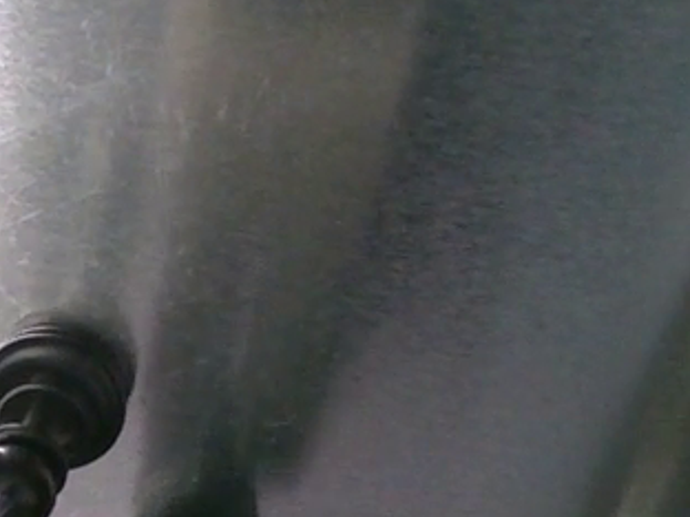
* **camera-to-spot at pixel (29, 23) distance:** 87 millimeters
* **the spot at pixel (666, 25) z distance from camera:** 93 millimeters
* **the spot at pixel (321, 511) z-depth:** 108 millimeters
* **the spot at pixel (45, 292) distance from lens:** 96 millimeters
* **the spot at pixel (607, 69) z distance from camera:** 94 millimeters
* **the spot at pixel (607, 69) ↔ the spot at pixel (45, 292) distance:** 59 millimeters
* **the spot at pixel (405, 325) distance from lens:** 101 millimeters
